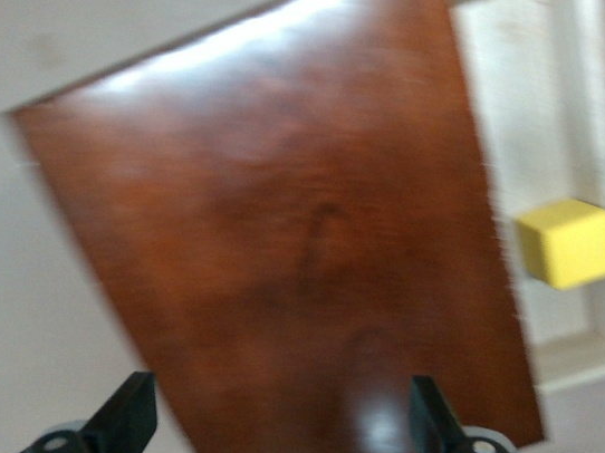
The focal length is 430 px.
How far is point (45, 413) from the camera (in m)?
0.561
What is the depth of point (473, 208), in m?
0.262
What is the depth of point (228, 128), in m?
0.246
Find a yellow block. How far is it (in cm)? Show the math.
Location: (569, 235)
Opposite edges: (559, 202), (582, 284)
Apparent size = √((582 - 559)² + (284 - 202)²) = 85 px
Physical size ≈ 6.5 cm
Depth = focal length · physical size / apparent size = 430 · 6.5 / 85 = 32.9 cm
